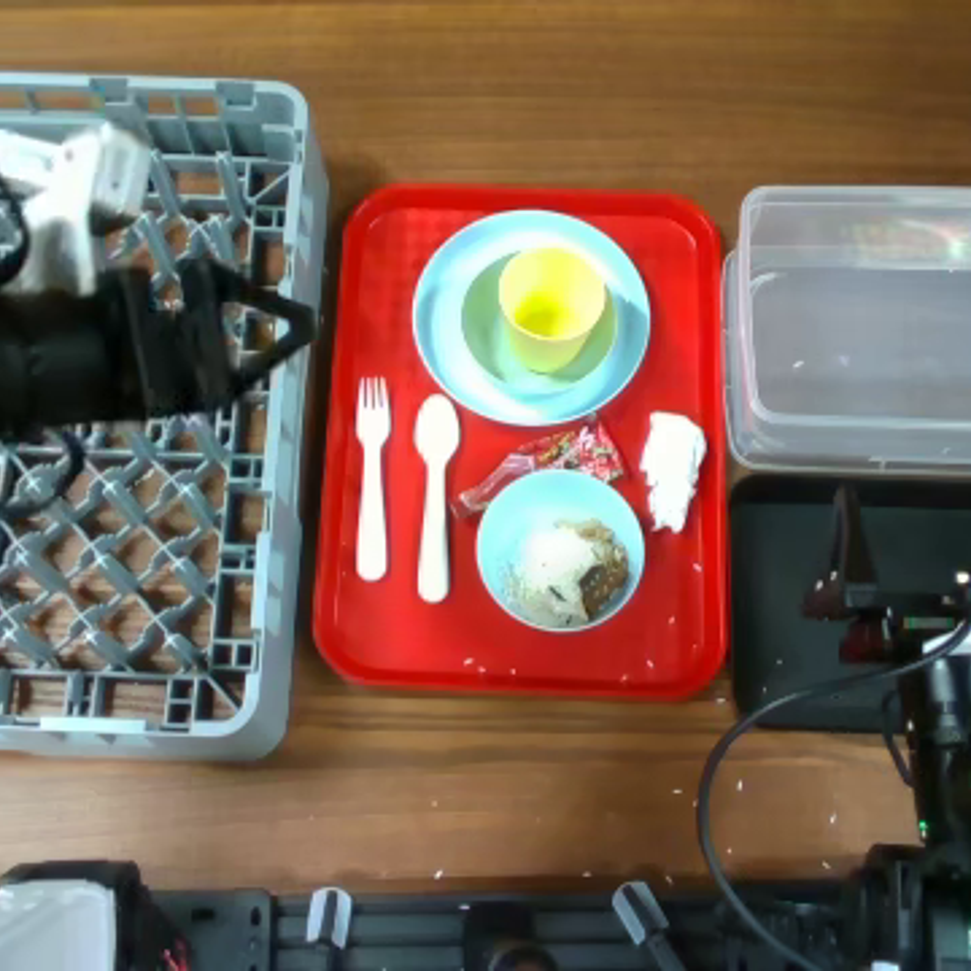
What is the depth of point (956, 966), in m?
0.62
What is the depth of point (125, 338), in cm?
52.4
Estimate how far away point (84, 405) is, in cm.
53.8
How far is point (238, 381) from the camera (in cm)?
54.1
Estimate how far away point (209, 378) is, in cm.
52.5
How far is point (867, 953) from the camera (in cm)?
72.4
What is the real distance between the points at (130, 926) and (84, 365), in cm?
34.6
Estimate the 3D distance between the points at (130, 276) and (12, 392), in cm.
6.8
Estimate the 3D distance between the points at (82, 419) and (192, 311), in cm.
8.5
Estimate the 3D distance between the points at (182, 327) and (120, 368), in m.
0.03
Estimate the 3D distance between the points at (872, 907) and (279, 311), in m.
0.47
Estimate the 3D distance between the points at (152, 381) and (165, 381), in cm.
0.7
